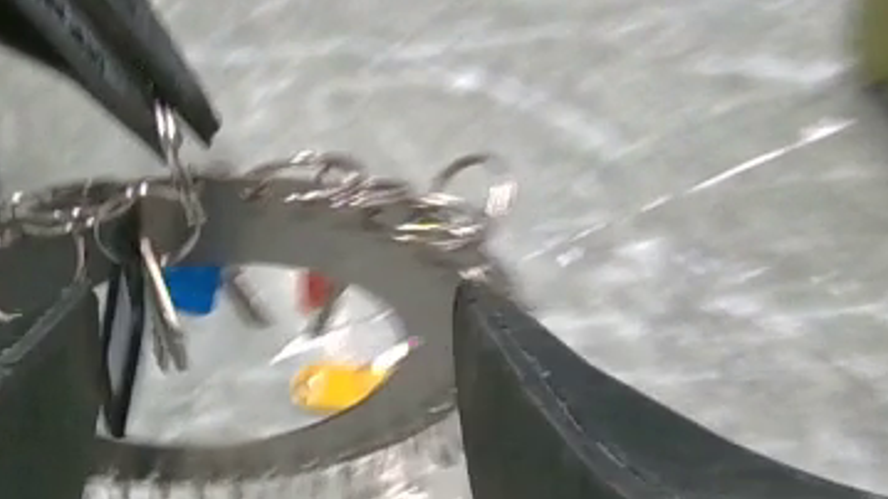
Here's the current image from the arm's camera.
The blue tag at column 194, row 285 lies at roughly 17.4 cm from the camera.
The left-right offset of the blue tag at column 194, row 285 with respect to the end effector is 1.5 cm to the left.
